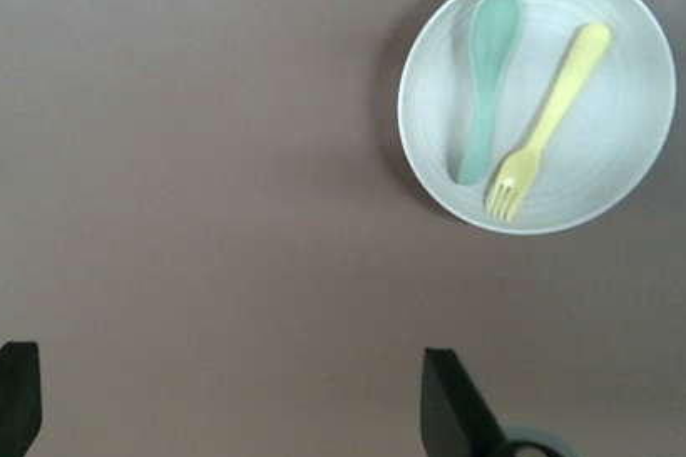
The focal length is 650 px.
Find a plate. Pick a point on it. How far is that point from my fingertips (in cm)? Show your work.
Where the fingertips would meet: pixel (232, 384), depth ≈ 16.4 cm
Plate: pixel (608, 141), depth ≈ 49.5 cm
Forward = object depth - fingertip depth = 49.5 - 16.4 = 33.1 cm
Right of the fingertips ≈ 26.8 cm
Down from the fingertips ≈ -6.1 cm
Straight-line distance = sqrt(forward^2 + right^2 + down^2) = sqrt(33.1^2 + 26.8^2 + (-6.1)^2) = 43.0 cm
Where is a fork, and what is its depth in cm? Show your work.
Pixel: (519, 169)
Edges: (493, 215), (601, 22)
Span in pixels = sqrt((601 - 493)^2 + (215 - 22)^2) = 221 px
Actual span ≈ 16.3 cm
Distance from the camera = focal length * actual span / span in pixels = 650 * 16.3 / 221 = 47.9 cm
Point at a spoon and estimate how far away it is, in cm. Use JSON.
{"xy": [496, 22], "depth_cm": 46.7}
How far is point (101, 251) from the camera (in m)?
0.53
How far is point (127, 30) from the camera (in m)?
0.49
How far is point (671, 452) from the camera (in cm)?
55.5
